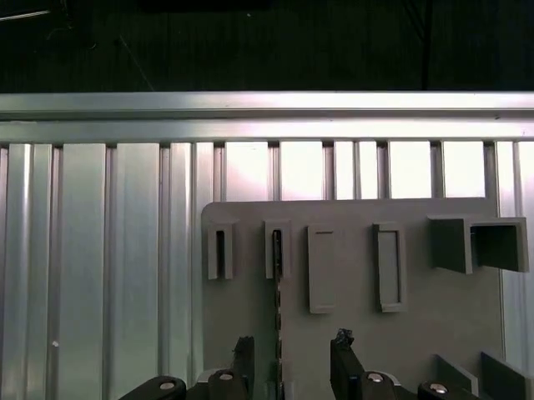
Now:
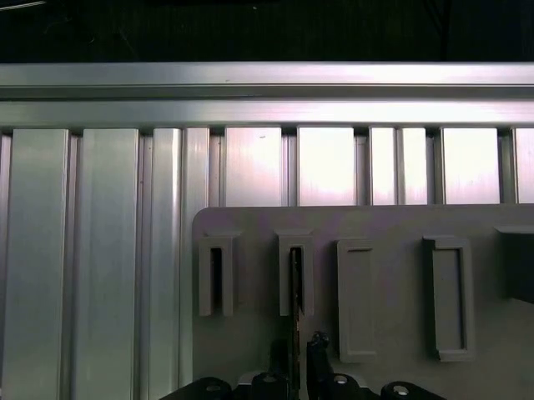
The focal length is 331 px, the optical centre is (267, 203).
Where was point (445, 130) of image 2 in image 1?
[391, 143]
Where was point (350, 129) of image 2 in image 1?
[320, 142]
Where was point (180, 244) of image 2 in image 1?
[192, 229]
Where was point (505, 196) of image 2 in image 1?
[437, 191]
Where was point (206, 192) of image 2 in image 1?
[211, 191]
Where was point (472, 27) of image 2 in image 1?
[453, 34]
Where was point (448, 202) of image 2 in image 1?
[393, 196]
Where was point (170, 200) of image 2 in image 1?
[184, 196]
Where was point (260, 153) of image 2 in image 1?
[252, 161]
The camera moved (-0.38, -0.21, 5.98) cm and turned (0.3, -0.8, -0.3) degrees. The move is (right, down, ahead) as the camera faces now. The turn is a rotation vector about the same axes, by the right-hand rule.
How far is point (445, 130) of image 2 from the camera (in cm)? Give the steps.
In image 1: (391, 143)
Lens distortion: small
Without the rotation = (391, 143) rotated by (-0.3, 0.8, 0.3) degrees = (396, 145)
Disparity in x = 396 - 445 = -49 px
Pixels from centre = 396 - 267 = 129 px
Depth = (focal length * move right - pixels from centre * move ahead) / disparity = (331 * (-0.38) - 129 * 5.98) / (-49) = (-125.78 - 771.42) / (-49) = -897.2 / (-49) = 18.3 cm
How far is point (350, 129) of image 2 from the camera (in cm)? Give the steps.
In image 1: (320, 142)
Lens distortion: small
Without the rotation = (320, 142) rotated by (-0.3, 0.8, 0.3) degrees = (325, 144)
Disparity in x = 325 - 350 = -25 px
Pixels from centre = 325 - 267 = 58 px
Depth = (focal length * move right - pixels from centre * move ahead) / disparity = (331 * (-0.38) - 58 * 5.98) / (-25) = (-125.78 - 346.84) / (-25) = -472.62 / (-25) = 18.9 cm
